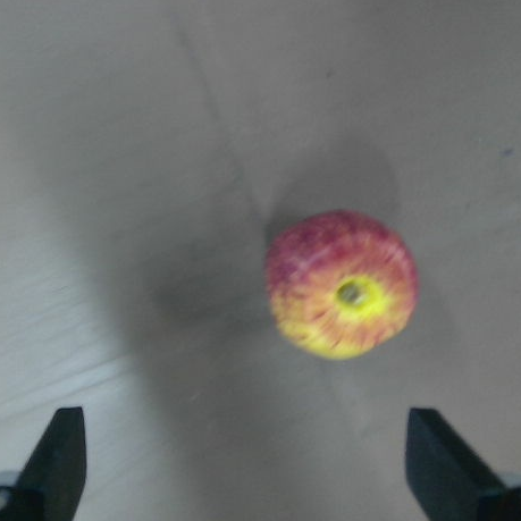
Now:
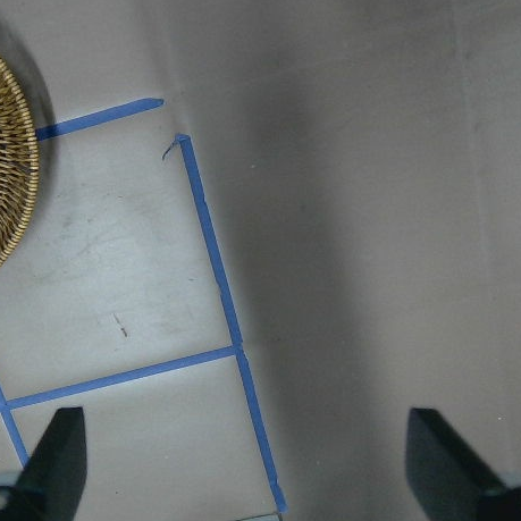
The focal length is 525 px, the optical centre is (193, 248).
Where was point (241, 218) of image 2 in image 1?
out of view
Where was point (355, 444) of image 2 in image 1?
out of view
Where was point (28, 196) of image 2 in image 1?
out of view
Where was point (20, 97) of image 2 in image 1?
out of view
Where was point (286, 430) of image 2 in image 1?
out of view
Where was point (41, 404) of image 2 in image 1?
out of view
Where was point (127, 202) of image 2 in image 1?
out of view
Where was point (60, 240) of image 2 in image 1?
out of view
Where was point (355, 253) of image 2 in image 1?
out of view
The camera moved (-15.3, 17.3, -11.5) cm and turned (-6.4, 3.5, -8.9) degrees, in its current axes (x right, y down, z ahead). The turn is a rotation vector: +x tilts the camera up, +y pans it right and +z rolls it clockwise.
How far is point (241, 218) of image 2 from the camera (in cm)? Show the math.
Match in image 1: out of view, so can't triangulate
Depth by eye ~ 46.1 cm
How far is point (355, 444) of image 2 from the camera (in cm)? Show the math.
Match in image 1: out of view, so can't triangulate
Depth by eye ~ 51.7 cm
